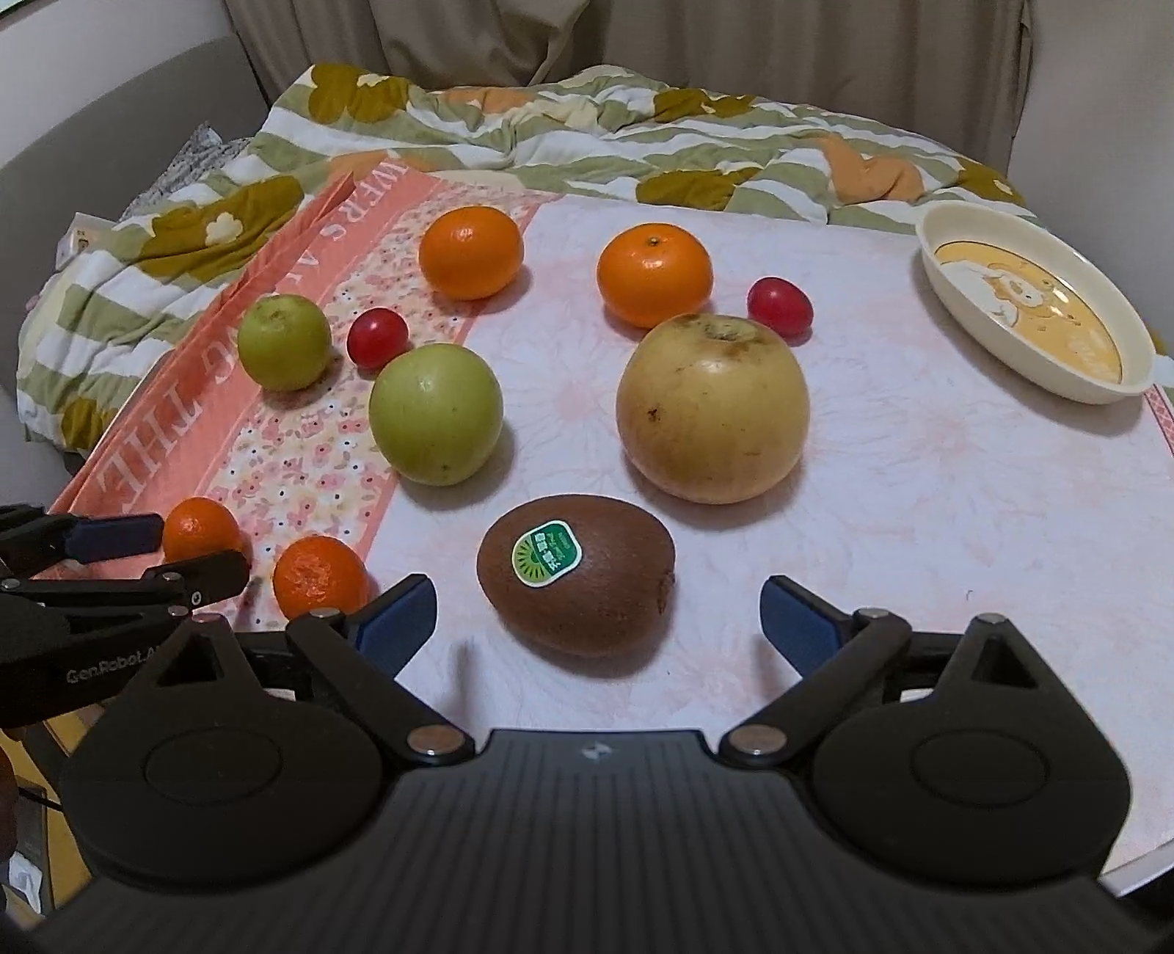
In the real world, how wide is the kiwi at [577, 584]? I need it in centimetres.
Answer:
My estimate is 6.2 cm.
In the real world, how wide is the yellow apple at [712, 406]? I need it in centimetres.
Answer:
My estimate is 7.0 cm.
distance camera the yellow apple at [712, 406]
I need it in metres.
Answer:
The camera is 0.172 m from the yellow apple at [712, 406].
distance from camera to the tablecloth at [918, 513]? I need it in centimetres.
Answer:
Close to 19.9 cm.
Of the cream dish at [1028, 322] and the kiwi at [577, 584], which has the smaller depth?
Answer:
Going with the kiwi.
